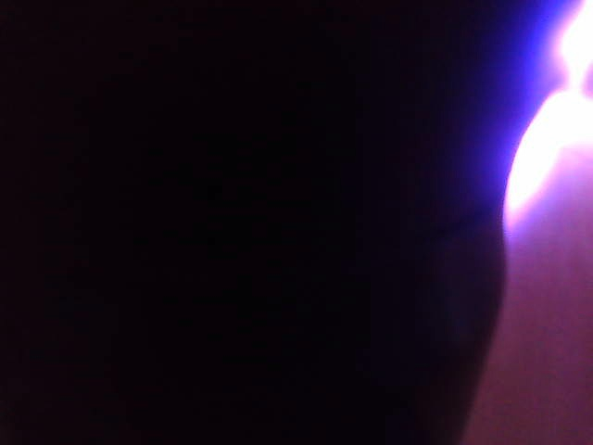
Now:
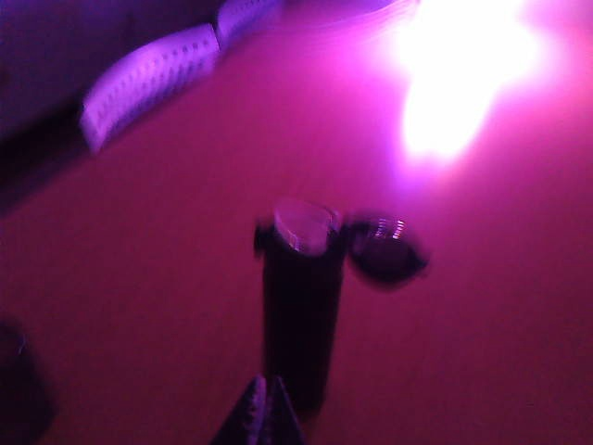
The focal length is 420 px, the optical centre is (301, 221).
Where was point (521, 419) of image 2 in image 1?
out of view
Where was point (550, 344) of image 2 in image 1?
out of view
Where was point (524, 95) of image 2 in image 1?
out of view
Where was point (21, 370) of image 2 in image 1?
out of view
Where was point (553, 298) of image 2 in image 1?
out of view
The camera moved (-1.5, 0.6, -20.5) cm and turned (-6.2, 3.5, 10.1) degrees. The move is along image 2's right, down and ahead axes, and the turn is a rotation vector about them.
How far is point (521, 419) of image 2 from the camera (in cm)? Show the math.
Match in image 1: out of view, so can't triangulate
Estimated depth ≈ 40.5 cm
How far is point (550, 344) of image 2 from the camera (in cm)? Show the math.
Match in image 1: out of view, so can't triangulate
Estimated depth ≈ 47.0 cm
